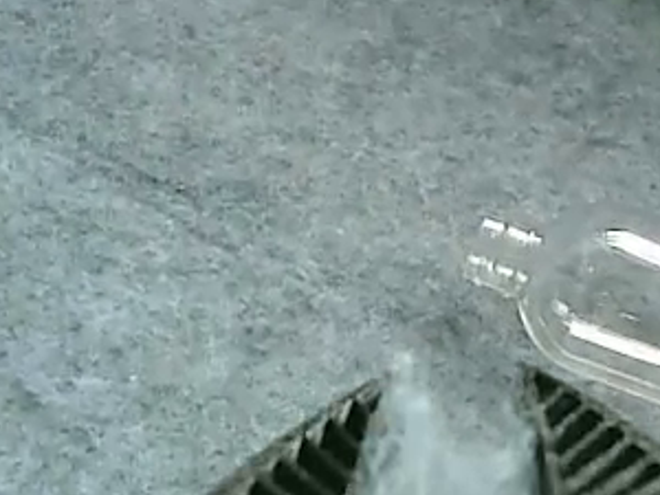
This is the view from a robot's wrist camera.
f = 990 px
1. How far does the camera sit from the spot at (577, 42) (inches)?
11.8 in
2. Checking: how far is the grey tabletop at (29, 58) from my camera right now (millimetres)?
273 mm
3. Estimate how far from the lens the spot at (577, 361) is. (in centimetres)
24.2 cm
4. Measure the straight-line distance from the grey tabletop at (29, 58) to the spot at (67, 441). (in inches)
4.2 in
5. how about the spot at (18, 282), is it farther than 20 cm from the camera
yes
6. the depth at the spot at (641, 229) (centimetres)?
26.5 cm
